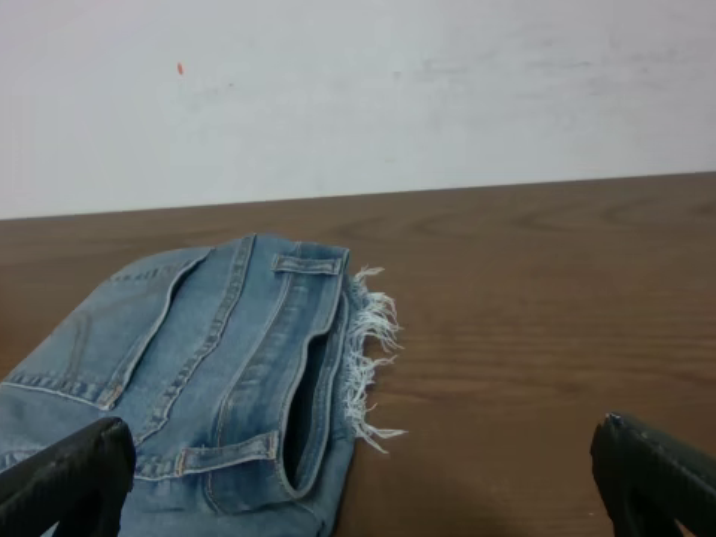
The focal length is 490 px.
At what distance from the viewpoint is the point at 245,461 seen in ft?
0.685

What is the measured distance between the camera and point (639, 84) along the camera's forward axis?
54.6cm

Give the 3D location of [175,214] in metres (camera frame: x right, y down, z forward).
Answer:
(-0.230, -0.069, 0.614)

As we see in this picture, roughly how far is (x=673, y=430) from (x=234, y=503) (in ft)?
0.827

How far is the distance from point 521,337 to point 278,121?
0.378 meters

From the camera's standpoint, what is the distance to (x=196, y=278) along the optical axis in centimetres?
34.2

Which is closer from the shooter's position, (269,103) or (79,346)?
(79,346)

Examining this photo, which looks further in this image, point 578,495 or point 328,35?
point 328,35

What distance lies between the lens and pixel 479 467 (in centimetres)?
27.4

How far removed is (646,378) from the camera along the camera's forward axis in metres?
0.320

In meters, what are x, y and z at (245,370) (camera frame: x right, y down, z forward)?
(-0.061, 0.056, 0.264)

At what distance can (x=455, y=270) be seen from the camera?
45.3 cm

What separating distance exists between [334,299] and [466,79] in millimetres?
354

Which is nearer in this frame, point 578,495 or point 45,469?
point 45,469

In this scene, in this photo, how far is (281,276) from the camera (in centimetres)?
33.7

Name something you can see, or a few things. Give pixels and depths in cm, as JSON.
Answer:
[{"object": "white wall", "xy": [361, 90], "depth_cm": 55.6}]

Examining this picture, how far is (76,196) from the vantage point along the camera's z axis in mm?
630

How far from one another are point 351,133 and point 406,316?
0.276 meters
